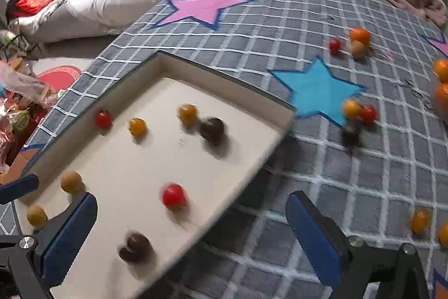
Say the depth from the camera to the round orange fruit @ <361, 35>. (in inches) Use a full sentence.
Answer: The distance from the camera to the round orange fruit @ <361, 35> is 9.5 inches.
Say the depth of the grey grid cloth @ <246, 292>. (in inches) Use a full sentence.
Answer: The distance from the camera to the grey grid cloth @ <246, 292> is 5.5 inches.
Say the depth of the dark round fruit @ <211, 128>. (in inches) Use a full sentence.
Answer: The distance from the camera to the dark round fruit @ <211, 128> is 8.4 inches.
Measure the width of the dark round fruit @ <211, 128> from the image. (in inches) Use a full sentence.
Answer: A grasp on the dark round fruit @ <211, 128> requires a jaw opening of about 1.0 inches.
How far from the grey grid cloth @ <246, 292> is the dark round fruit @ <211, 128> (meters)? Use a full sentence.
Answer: The distance from the dark round fruit @ <211, 128> to the grey grid cloth @ <246, 292> is 0.151 meters.
